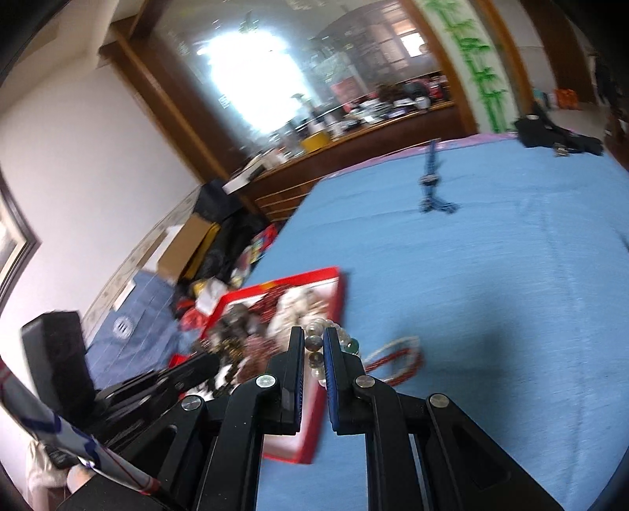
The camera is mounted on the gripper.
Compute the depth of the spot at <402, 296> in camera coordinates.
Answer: 288 mm
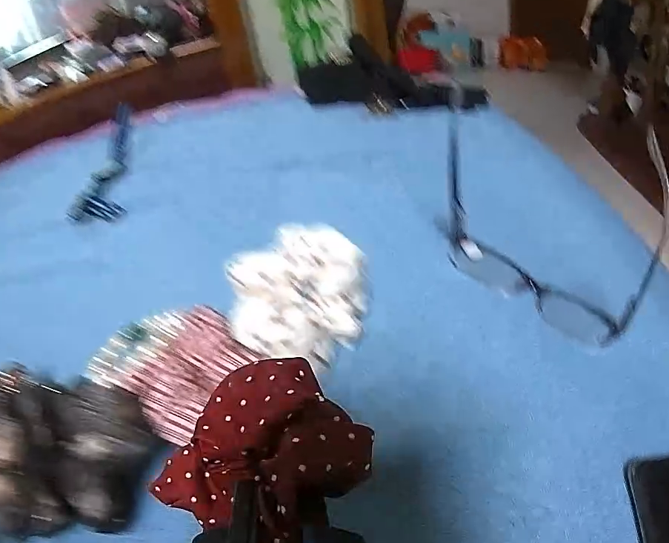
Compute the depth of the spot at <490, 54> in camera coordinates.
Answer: 3808 mm
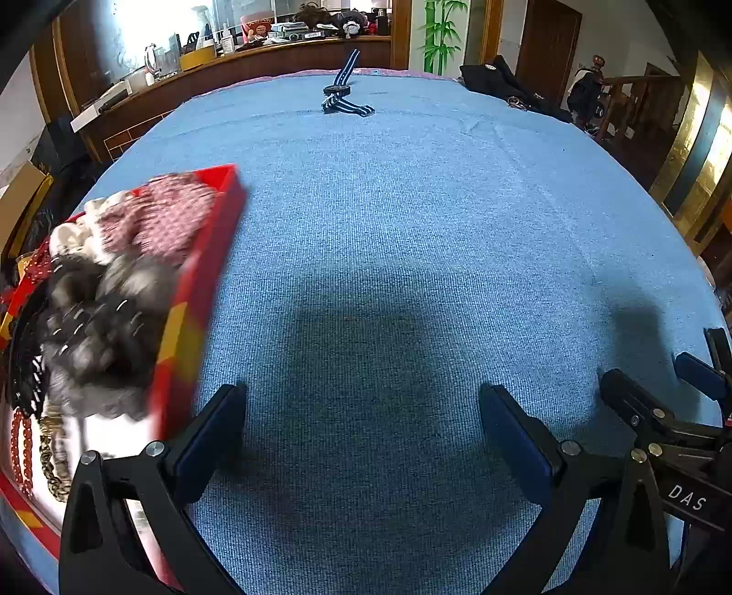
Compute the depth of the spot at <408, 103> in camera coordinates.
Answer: 322 mm
